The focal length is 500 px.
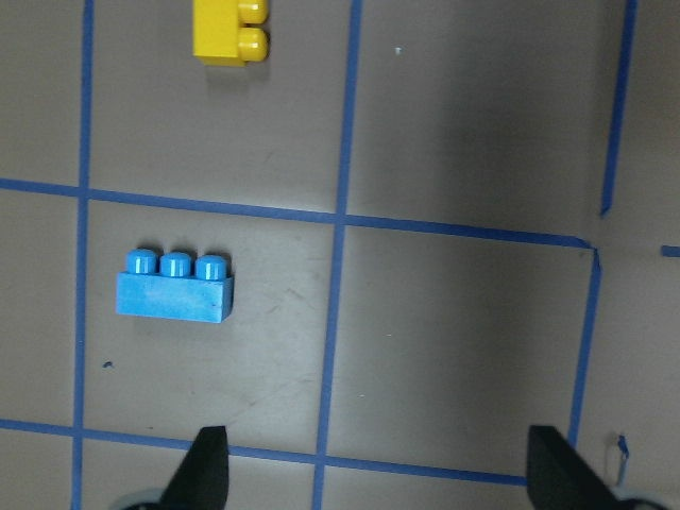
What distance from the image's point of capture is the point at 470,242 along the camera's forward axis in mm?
456

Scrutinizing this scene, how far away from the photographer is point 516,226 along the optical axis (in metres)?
0.456

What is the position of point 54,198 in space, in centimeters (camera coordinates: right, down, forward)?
(-26.8, -5.1, 45.3)

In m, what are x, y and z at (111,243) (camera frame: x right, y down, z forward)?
(-0.220, -0.009, 0.460)

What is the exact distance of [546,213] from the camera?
0.453 metres

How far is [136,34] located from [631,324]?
1.713 ft

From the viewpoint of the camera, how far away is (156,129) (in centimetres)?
44.0

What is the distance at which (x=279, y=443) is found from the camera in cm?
49.8

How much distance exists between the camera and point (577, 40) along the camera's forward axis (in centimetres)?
42.4

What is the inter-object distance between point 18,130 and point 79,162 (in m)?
0.059

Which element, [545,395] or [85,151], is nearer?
[85,151]

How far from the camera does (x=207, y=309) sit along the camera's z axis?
438mm

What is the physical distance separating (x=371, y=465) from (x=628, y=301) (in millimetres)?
295

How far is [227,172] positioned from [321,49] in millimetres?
135

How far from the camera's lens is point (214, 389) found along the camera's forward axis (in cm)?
48.7

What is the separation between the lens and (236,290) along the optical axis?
1.535ft

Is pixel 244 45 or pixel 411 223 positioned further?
pixel 411 223

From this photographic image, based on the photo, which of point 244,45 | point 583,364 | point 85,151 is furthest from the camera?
point 583,364

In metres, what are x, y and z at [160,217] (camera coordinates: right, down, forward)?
(-0.172, -0.033, 0.454)

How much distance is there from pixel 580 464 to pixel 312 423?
15.87 inches

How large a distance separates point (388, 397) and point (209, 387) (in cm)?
17.5

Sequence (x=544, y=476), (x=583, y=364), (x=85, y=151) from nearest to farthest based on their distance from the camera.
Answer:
(x=544, y=476) → (x=85, y=151) → (x=583, y=364)

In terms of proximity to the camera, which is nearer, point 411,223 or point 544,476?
point 544,476
